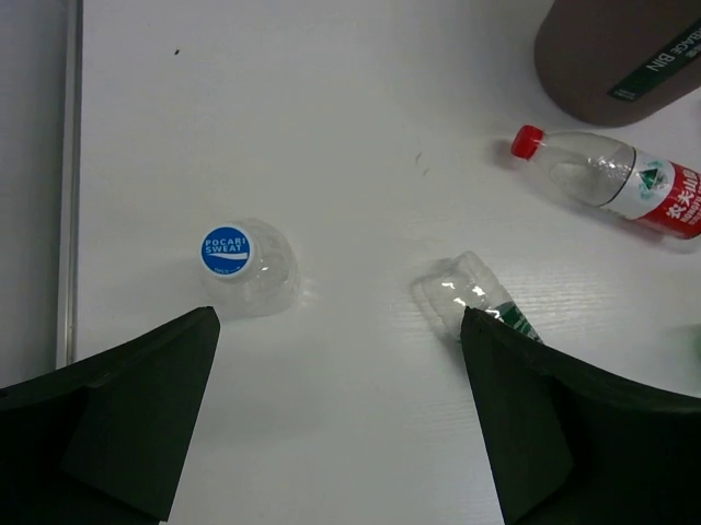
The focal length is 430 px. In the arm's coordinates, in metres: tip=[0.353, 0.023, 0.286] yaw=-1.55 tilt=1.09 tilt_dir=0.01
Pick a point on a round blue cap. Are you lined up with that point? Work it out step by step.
Round blue cap: pixel (227, 249)
Going straight down, the gripper lands at: (342, 344)
Offset right in the image ~ -0.053 m
Offset up in the image ~ 0.038 m
Image right, in the arm's axes = (cos(yaw), sin(yaw)) = (cos(-1.55), sin(-1.55)) = (0.021, -1.000)
Image up, in the arm's axes = (-sin(yaw), cos(yaw)) = (1.000, 0.021)
Move = offset right * image right + offset up * image up = -0.053 * (0.021, -1.000) + 0.038 * (1.000, 0.021) = (0.037, 0.054) m
Target = tip + move = (0.353, 0.023) + (0.037, 0.054) = (0.390, 0.077) m
Length of the move = sqrt(0.037**2 + 0.054**2) = 0.065 m
Lined up (within 0.02 m)? 0.065 >= 0.02, so no
